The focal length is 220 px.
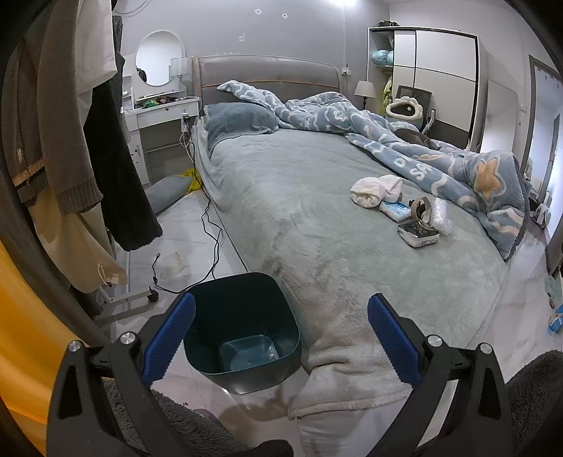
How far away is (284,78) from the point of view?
161.6cm

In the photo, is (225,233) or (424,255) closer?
(424,255)

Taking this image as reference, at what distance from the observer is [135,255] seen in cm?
91.2

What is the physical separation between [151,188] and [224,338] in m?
1.191

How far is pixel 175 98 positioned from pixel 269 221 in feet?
5.250

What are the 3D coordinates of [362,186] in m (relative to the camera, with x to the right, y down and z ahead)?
(0.170, -0.096, 0.415)

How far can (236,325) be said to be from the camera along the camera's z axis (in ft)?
1.864

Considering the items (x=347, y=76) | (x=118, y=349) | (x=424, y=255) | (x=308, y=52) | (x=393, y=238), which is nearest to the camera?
(x=118, y=349)

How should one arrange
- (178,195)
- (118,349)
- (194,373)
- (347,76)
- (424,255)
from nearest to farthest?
(118,349) < (424,255) < (194,373) < (178,195) < (347,76)

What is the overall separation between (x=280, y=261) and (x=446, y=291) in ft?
1.064

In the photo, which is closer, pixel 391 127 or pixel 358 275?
pixel 358 275

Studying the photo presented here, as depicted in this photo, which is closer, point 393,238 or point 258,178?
point 393,238

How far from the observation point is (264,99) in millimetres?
1272

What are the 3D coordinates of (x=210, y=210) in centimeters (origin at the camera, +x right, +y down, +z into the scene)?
(-41.6, -13.6, 124.9)

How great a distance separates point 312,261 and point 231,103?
4.038ft

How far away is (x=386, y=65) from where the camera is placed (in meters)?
1.886

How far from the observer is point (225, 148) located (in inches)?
34.93

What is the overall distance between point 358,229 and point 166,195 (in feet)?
4.193

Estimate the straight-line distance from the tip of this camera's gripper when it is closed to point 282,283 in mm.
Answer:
333

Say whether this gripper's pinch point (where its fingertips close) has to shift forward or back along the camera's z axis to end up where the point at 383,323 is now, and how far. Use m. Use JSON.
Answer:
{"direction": "back", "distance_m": 0.040}

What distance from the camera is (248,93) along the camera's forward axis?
1.217 meters

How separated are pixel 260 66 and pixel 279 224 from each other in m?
1.774

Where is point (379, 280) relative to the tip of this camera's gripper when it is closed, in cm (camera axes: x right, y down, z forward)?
(14.2, 3.4, 15.0)

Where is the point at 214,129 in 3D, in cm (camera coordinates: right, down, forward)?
(-34.8, -54.9, 102.7)

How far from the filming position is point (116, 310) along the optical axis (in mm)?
645

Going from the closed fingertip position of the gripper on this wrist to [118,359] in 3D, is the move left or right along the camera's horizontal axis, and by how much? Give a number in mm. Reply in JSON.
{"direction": "left", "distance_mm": 56}

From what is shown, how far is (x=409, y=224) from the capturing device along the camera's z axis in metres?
0.344
